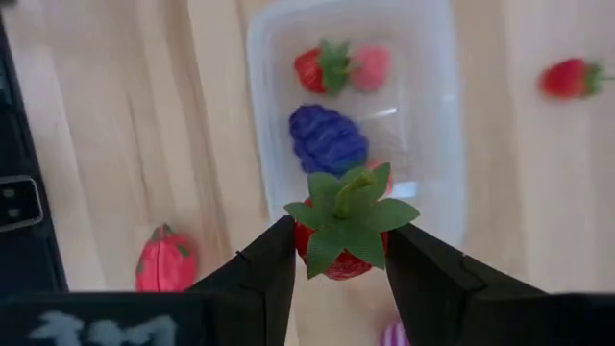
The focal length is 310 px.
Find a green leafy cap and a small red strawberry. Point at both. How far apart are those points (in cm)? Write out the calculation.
Green leafy cap: pixel (347, 215), depth ≈ 9.5 cm
Small red strawberry: pixel (573, 78), depth ≈ 20.1 cm
Gap across the image ≈ 17.7 cm
Depth gap = 20.1 - 9.5 = 10.6 cm
Straight-line distance = √(gap across the image² + depth gap²) = √(17.7² + 10.6²) = 20.6 cm
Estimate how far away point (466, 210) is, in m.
0.24
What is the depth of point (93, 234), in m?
0.30
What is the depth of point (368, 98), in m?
0.24
